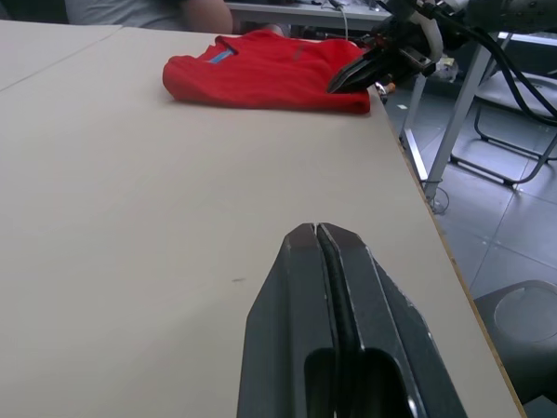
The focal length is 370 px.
From the viewpoint of this photo, the spot at pixel (447, 145) is 1174 mm away.
The camera's distance to the spot at pixel (167, 7) comes out to 851 mm.
The camera depth at the spot at pixel (494, 411) is 137 mm.
A straight line from the spot at pixel (167, 7) to the spot at pixel (371, 137) would be 758 mm long.
